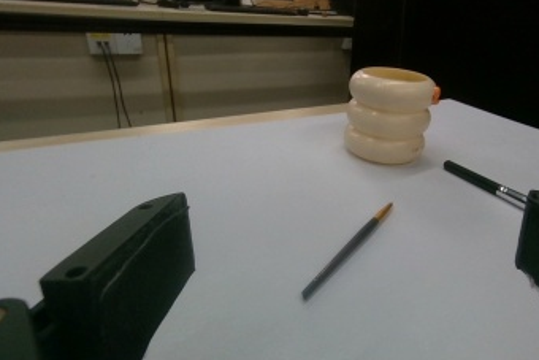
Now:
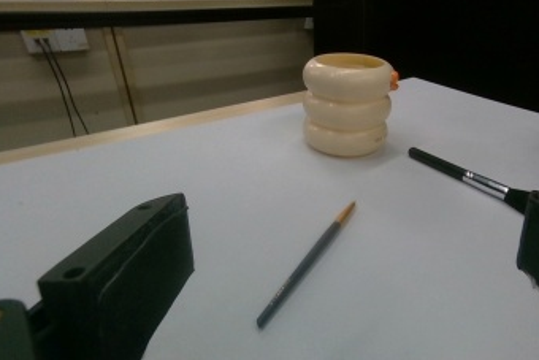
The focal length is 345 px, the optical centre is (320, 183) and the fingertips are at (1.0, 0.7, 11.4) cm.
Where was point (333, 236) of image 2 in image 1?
[370, 231]
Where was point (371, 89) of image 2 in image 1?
[413, 101]
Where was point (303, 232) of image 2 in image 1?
[343, 225]
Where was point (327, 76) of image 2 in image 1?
[373, 86]
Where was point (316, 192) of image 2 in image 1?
[355, 192]
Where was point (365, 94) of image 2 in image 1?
[407, 105]
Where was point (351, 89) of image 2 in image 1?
[394, 99]
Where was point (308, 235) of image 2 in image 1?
[347, 228]
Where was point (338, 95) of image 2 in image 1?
[382, 105]
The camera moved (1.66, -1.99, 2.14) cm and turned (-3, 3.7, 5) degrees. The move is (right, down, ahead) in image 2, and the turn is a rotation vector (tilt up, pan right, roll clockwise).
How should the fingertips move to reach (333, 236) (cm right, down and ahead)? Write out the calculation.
Same point in image 1: (370, 231)
Lens distortion: small
Corrected for the turn = (370, 231) rotated by (3, -3.7, -5) degrees = (350, 209)
Parallax in y = 209 - 236 = -27 px
Pixels from centre = 209 - 183 = 26 px
Depth = (focal length * move down - pixels from centre * move ahead) / parallax = (345 * (-1.99) - 26 * 2.14) / (-27) = (-686.55 - 55.64) / (-27) = -742.19 / (-27) = 27.5 cm
Right of the camera = (x - centre x) * depth / focal length = (333 - 320) * 27.5 / 345 = 1.0 cm
Down from the camera = (y - centre y) * depth / focal length = (236 - 183) * 27.5 / 345 = 4.2 cm
From the fingertips = (right, down, depth) - fingertips = (1.0, 4.2, 27.5) - (1.0, 0.7, 11.4) = (0.0, 3.5, 16.1) cm
Between the fingers? no
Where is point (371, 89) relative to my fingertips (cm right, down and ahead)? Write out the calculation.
Same point in image 1: (413, 101)
Lens distortion: small
Corrected for the turn = (413, 101) rotated by (3, -3.7, -5) degrees = (382, 76)
Parallax in y = 76 - 89 = -13 px
Pixels from centre = 76 - 183 = -107 px
Depth = (focal length * move down - pixels from centre * move ahead) / parallax = (345 * (-1.99) - (-107) * 2.14) / (-13) = (-686.55 - (-228.98)) / (-13) = -457.57 / (-13) = 35.2 cm
Right of the camera = (x - centre x) * depth / focal length = (371 - 320) * 35.2 / 345 = 5.2 cm
Down from the camera = (y - centre y) * depth / focal length = (89 - 183) * 35.2 / 345 = -9.6 cm
From the fingertips = (right, down, depth) - fingertips = (5.2, -9.6, 35.2) - (1.0, 0.7, 11.4) = (4.2, -10.3, 23.8) cm
Between the fingers? no
